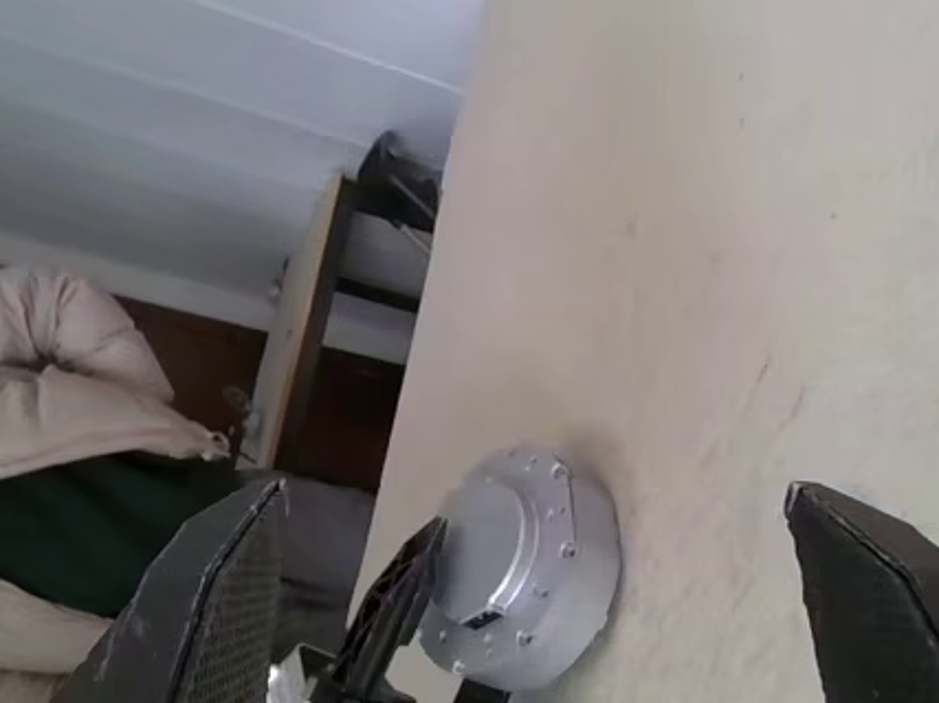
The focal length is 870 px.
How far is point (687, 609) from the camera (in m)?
0.26
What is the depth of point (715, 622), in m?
0.25
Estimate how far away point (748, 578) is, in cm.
23.8
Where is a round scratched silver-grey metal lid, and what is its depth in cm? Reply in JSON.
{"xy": [531, 559], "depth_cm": 29.7}
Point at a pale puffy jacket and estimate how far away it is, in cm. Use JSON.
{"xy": [23, 372], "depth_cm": 116.2}
